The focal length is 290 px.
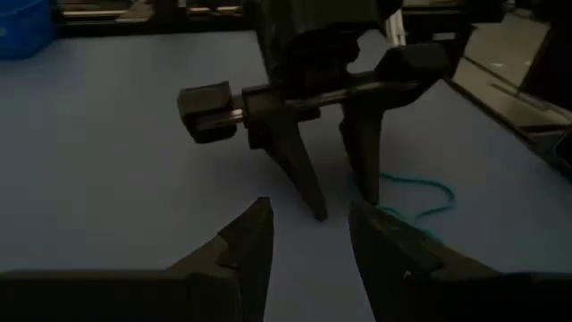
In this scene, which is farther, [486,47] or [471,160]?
[486,47]

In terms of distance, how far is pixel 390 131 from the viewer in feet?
0.885

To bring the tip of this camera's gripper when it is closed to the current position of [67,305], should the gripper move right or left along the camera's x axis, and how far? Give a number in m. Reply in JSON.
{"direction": "left", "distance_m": 0.038}

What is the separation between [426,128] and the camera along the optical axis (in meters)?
0.274

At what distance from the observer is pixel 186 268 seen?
0.057 meters

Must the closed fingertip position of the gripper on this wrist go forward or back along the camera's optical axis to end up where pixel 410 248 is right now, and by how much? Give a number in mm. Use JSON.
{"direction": "back", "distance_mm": 41}

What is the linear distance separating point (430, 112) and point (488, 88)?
234.2cm

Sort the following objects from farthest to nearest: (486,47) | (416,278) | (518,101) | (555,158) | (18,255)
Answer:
1. (486,47)
2. (518,101)
3. (555,158)
4. (18,255)
5. (416,278)

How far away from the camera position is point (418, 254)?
0.066 metres

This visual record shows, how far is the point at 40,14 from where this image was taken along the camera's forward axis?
0.420m

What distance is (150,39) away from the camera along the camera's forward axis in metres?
0.469

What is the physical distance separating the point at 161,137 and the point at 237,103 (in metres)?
0.109

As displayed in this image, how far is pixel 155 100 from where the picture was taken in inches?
12.31

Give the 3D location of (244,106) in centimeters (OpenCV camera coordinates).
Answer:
(-2.9, -3.7, 18.9)

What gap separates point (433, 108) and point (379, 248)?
0.267 metres

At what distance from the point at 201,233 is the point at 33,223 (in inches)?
4.44

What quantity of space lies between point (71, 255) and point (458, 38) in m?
0.686

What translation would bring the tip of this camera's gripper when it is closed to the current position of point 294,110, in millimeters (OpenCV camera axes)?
(-6, -54, 82)

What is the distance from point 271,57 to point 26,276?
0.615 ft

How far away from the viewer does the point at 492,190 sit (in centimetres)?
21.3

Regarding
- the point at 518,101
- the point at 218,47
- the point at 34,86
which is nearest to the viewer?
the point at 34,86

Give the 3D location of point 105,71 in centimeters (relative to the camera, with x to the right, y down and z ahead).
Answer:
(-23.7, -12.1, 37.2)

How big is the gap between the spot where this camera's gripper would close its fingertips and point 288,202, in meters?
0.094

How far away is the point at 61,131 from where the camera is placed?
0.268 meters

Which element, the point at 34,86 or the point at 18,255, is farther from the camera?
the point at 34,86

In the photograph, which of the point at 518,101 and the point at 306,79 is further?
the point at 518,101

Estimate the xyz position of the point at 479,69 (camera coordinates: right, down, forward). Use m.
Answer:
(1.615, -0.798, 2.419)
